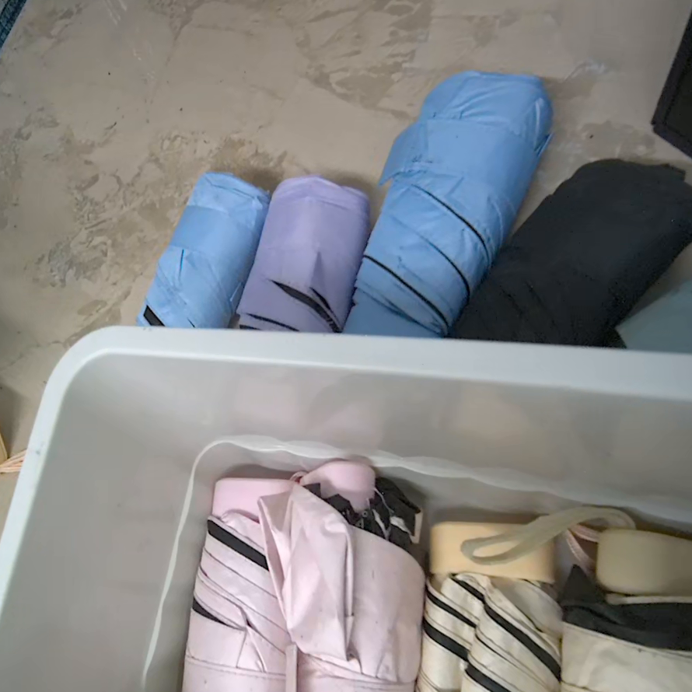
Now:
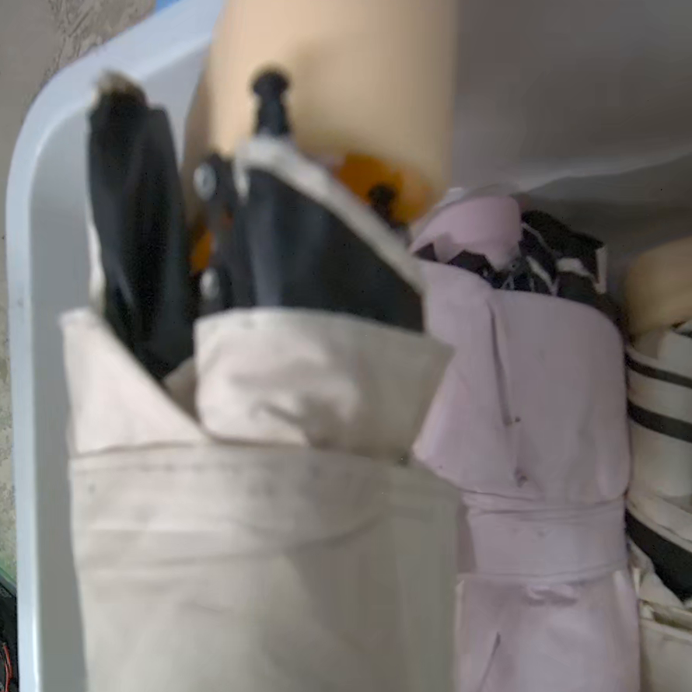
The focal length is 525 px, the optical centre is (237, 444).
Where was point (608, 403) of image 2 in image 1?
[410, 615]
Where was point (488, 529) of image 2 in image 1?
[325, 688]
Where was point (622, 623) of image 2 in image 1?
out of view
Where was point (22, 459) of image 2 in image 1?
[3, 563]
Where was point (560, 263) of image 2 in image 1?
[392, 518]
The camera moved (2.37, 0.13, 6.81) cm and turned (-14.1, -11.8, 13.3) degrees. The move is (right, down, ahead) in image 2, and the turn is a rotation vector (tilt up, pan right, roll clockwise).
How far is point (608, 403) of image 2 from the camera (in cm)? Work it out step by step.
Same point in image 1: (410, 615)
Lens distortion: small, but non-square pixels can throw off triangulation
Depth by eye ≈ 15.3 cm
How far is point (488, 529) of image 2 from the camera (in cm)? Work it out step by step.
Same point in image 1: (325, 688)
Lens distortion: small, but non-square pixels can throw off triangulation
Depth by eye ≈ 15.6 cm
